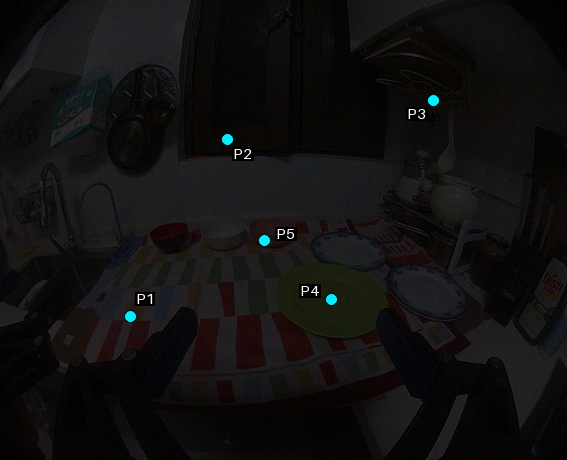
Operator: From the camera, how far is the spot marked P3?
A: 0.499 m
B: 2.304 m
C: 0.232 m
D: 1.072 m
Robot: A
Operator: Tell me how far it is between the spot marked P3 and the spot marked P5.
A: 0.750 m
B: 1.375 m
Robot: A
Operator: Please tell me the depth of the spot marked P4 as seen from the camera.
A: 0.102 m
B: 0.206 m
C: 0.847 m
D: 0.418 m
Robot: D
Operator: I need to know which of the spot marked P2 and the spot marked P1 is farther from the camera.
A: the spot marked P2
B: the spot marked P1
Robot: A
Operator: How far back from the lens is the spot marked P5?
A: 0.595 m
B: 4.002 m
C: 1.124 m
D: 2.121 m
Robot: A
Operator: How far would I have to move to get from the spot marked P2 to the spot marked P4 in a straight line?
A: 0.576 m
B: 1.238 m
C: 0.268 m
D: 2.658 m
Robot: A
